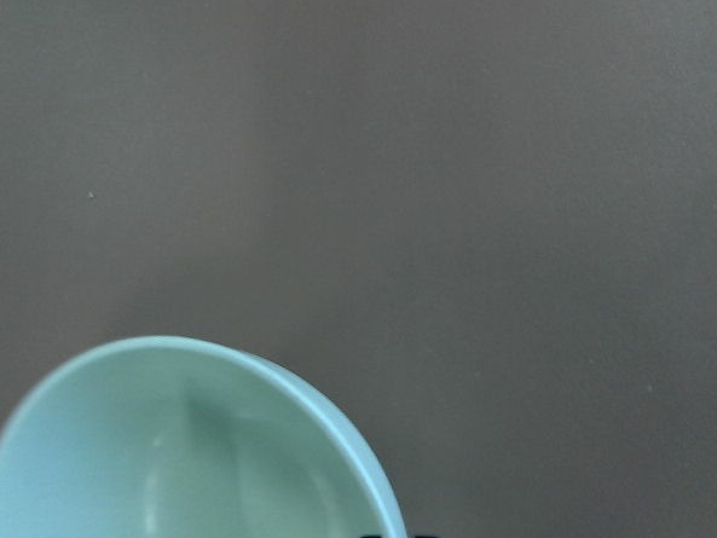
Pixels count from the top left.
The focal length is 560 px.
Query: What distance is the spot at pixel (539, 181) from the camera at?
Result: 19.5 cm
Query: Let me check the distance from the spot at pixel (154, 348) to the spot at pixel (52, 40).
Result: 20.3 cm
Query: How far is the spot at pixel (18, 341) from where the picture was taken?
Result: 26.0 cm
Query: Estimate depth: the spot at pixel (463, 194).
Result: 20.3 cm
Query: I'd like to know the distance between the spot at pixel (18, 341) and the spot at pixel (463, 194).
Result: 21.4 cm
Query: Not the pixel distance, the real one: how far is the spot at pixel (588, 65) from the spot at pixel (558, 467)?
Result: 13.6 cm
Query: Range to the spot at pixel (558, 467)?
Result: 17.6 cm
